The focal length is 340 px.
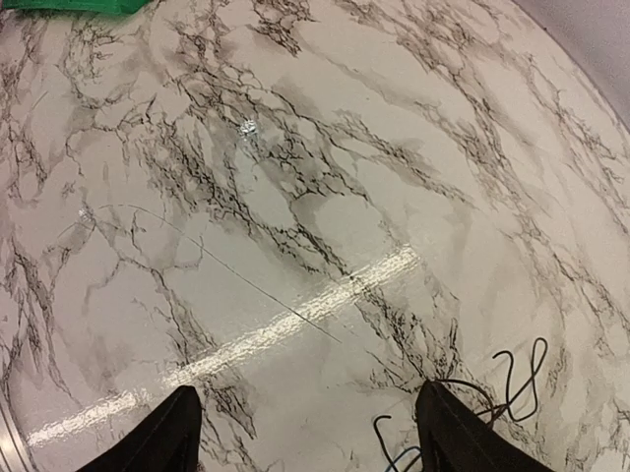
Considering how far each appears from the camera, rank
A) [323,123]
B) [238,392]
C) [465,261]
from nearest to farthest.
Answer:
[238,392]
[465,261]
[323,123]

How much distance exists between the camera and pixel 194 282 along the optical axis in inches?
8.79

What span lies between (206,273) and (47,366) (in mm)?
162

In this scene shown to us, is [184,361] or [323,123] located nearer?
[184,361]

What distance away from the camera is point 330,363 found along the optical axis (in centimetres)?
20.7

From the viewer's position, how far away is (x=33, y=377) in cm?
20.0

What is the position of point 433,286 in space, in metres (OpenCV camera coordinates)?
(0.087, 0.036, 0.220)

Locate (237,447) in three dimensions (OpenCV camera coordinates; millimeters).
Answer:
(-46, 141, 191)

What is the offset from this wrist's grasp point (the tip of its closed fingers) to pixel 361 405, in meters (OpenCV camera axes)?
(0.034, 0.059, 0.105)

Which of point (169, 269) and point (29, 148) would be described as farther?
point (29, 148)

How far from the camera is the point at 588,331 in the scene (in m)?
0.205

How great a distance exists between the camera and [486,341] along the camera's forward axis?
208 millimetres

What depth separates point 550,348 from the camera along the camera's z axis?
0.667 ft

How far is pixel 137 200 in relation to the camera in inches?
9.52

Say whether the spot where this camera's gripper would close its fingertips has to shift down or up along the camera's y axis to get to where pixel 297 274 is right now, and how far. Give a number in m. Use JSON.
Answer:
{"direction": "up", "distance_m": 0.025}

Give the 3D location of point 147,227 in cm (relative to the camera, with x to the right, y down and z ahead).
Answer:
(-11.9, -0.5, 23.5)

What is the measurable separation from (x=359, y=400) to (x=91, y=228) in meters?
0.239

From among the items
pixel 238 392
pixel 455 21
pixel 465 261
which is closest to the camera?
pixel 238 392

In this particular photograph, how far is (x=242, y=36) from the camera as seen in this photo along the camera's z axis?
289 millimetres

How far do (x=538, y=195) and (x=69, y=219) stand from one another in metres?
0.395

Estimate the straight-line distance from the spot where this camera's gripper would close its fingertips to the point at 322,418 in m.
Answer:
0.124

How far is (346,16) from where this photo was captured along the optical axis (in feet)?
0.973

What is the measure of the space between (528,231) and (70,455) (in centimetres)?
40.6

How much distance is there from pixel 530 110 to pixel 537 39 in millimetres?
135

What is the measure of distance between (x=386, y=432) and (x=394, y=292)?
95 millimetres

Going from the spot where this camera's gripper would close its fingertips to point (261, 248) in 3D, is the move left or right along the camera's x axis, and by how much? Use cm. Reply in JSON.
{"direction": "left", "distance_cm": 3.2}

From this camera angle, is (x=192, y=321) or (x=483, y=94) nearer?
(x=192, y=321)
